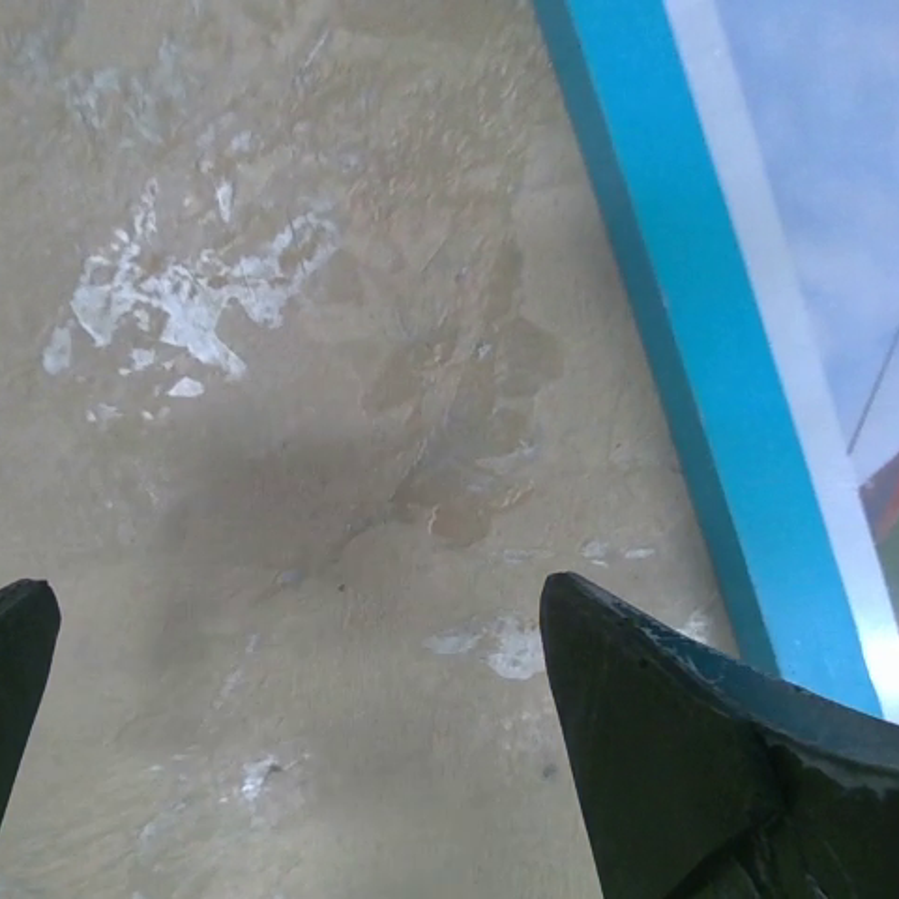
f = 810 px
left or right for the blue strip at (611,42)
Answer:
right
How far does the arm still need to advance before the fingertips are even with the blue strip? In mm, please.
Answer:
102
